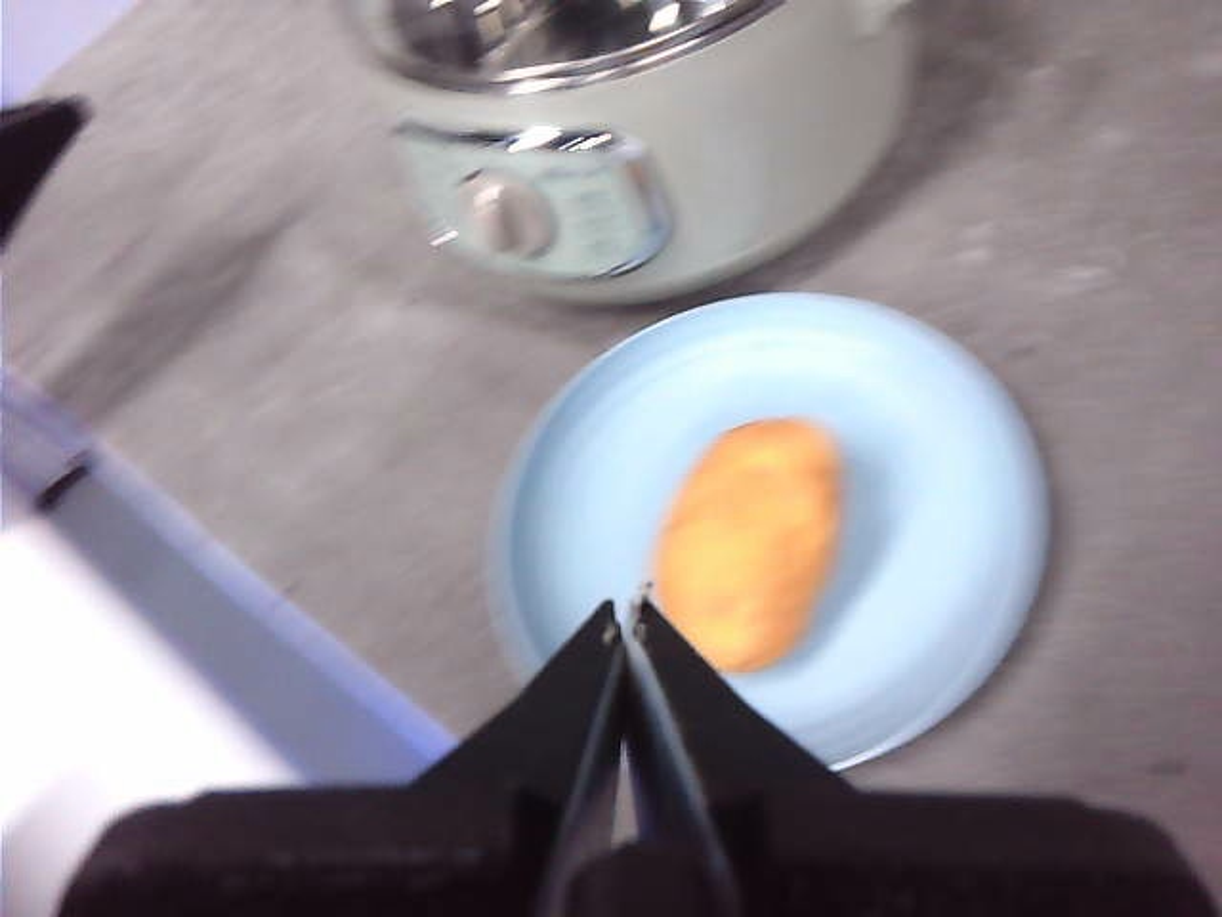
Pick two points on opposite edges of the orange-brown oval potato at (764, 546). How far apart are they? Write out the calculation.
Real span ~ 5.7 cm
Edge pixels: (670, 510), (827, 570)
Apparent span = sqrt((827 - 670)**2 + (570 - 510)**2) = 168 px
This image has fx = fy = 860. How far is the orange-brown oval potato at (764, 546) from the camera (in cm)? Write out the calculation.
Distance from the camera = focal length * real span / apparent span = 860 * 5.7 / 168 = 29.2 cm
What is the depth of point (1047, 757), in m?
0.282
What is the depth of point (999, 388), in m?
0.351
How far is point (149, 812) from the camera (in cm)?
5.6
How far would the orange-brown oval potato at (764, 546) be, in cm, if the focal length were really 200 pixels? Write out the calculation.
Distance from the camera = focal length * real span / apparent span = 200 * 5.7 / 168 = 6.8 cm
